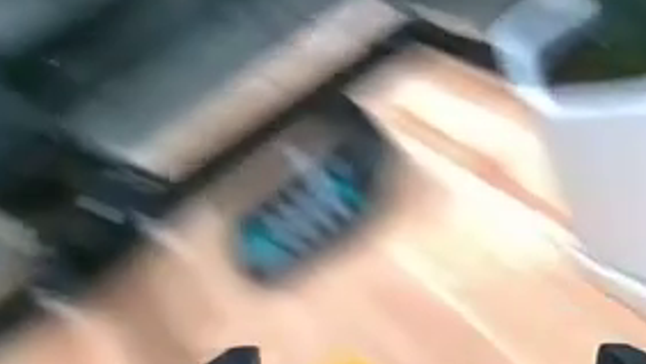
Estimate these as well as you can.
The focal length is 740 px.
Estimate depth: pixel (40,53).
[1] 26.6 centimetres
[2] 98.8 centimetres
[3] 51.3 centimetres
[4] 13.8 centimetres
[2] 98.8 centimetres
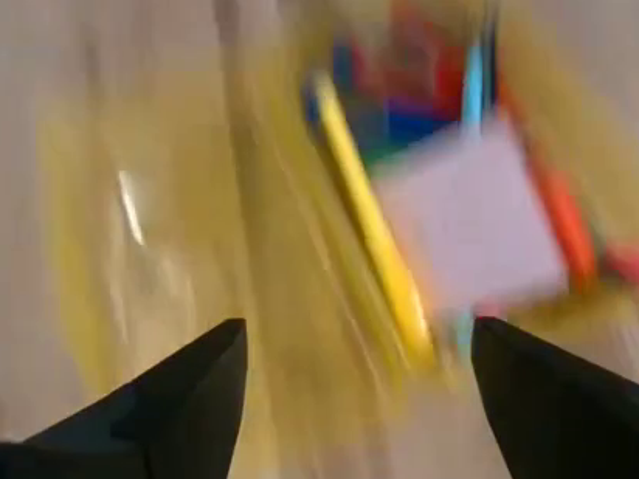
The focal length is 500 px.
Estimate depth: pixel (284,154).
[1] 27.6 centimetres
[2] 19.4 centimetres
[1] 27.6 centimetres
